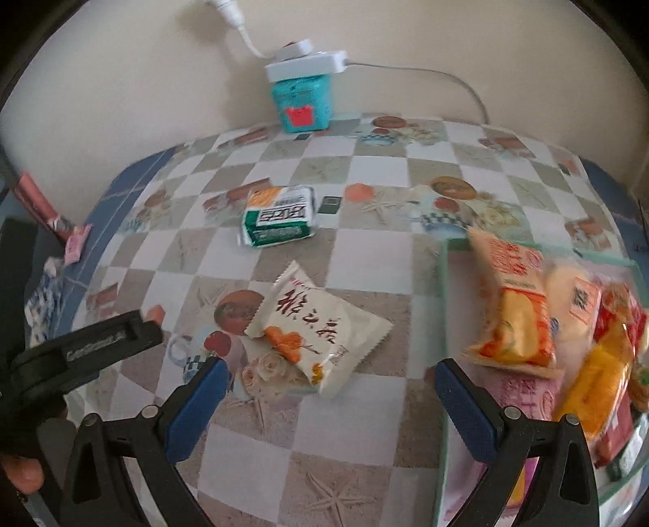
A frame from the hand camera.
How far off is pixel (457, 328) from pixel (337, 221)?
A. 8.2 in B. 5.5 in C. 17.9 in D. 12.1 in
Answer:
B
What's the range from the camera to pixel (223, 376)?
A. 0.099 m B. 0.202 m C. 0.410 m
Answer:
A
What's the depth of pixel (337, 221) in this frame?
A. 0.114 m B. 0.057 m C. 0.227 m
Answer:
C
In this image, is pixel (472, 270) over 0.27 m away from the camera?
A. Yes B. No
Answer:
B
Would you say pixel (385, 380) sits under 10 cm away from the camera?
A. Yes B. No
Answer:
B
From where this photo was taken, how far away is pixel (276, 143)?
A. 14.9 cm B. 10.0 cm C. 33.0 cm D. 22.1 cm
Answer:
C
